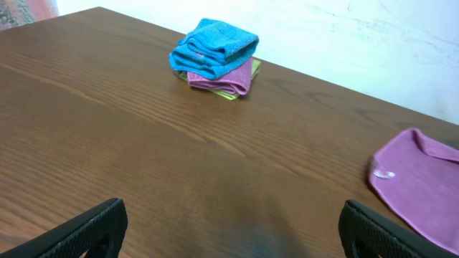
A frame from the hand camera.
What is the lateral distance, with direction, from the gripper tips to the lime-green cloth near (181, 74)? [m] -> 0.093 to the left
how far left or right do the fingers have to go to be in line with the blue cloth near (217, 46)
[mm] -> 22 to the left
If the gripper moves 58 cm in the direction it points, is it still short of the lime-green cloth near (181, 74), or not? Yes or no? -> no
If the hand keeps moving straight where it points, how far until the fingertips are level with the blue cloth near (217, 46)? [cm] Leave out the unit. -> 33.3
